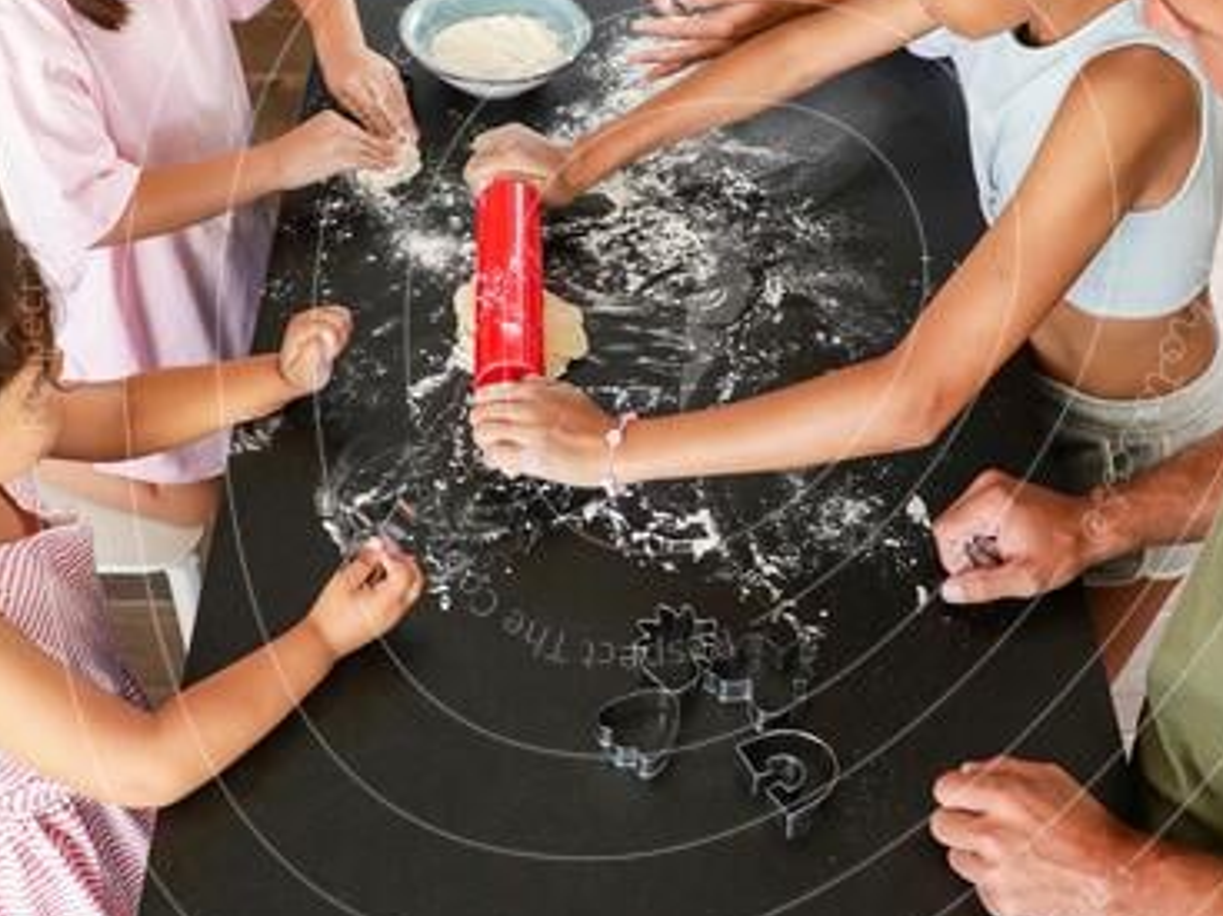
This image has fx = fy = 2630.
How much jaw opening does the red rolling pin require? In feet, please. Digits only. 0.2
